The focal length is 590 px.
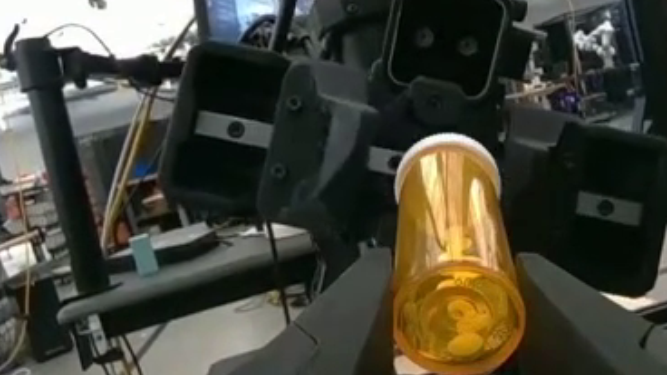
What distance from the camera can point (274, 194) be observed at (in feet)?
0.663

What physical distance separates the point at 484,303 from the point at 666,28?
532mm

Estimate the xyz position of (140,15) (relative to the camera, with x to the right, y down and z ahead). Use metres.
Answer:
(-1.266, -1.146, 4.033)

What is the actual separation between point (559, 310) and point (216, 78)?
17.4cm

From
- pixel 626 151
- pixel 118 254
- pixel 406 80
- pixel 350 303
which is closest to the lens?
pixel 350 303

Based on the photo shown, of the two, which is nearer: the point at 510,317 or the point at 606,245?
the point at 510,317

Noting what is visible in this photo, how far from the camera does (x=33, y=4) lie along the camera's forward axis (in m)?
3.992

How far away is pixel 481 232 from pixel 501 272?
0.50 inches

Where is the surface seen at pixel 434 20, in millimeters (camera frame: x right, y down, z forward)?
(41, -68, 235)

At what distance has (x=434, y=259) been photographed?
0.102 m

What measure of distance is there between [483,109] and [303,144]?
0.077 metres

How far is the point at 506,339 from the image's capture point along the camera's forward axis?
0.322 feet

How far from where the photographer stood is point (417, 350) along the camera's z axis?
0.102 meters

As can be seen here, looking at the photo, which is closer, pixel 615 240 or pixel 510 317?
pixel 510 317

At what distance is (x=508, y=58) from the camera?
0.768ft

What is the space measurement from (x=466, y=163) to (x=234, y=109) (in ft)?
0.386

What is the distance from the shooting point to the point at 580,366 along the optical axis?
0.230 ft

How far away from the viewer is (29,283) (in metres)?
3.946

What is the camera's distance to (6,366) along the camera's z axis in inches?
151.19

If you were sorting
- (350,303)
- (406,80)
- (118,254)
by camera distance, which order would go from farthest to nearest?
(118,254), (406,80), (350,303)

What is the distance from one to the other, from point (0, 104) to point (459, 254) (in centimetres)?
494.2

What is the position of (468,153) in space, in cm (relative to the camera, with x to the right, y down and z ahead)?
(3.2, -0.8, 13.6)

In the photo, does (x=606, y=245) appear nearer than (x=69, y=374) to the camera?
Yes
